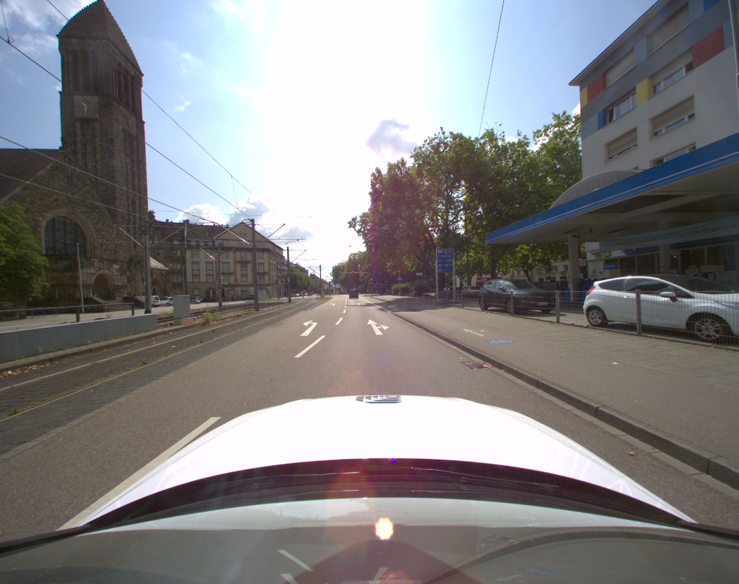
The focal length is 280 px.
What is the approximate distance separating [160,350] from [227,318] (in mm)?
8830

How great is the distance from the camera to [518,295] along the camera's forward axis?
11.2 metres

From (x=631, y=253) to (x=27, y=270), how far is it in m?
49.7

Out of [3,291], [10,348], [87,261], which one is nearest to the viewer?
[10,348]

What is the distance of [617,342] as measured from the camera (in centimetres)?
604

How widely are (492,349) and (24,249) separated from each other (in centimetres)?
3974

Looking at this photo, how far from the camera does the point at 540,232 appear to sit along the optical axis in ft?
54.7

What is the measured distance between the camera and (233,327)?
11.9 metres

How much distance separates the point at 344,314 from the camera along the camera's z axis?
1701 centimetres

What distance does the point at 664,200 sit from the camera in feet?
39.4

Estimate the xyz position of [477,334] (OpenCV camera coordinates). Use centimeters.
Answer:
(303, 128, 814)

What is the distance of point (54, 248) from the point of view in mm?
34143

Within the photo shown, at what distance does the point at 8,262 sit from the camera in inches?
924

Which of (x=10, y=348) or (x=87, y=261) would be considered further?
(x=87, y=261)

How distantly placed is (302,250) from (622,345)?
3606 centimetres

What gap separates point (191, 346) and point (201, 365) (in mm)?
2659

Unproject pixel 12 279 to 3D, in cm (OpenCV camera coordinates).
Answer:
(-3065, -89, 2342)

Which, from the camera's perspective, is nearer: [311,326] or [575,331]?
[575,331]

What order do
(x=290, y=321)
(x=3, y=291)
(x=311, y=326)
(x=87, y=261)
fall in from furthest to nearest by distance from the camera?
(x=87, y=261), (x=3, y=291), (x=290, y=321), (x=311, y=326)

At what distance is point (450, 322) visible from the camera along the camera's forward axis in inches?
438

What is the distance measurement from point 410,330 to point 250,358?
5847mm

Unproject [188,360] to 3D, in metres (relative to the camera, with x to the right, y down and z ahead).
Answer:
(-4.14, 1.54, 6.16)

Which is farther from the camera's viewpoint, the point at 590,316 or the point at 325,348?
the point at 590,316
